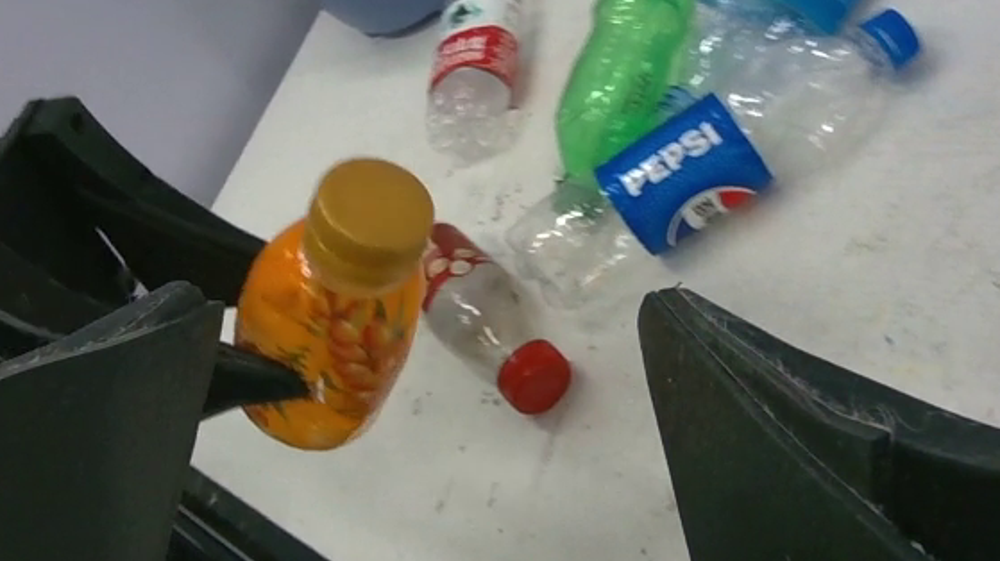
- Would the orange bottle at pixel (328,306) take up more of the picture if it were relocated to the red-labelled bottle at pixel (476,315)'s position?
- No.
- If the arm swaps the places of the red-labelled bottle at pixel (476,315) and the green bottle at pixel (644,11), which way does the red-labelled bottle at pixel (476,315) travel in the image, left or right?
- Right.
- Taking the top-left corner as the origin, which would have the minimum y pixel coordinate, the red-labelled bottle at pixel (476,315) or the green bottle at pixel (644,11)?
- The green bottle.
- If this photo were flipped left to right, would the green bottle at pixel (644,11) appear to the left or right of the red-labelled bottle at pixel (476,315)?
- Left.
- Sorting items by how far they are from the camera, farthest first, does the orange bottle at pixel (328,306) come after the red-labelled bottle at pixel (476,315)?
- Yes.
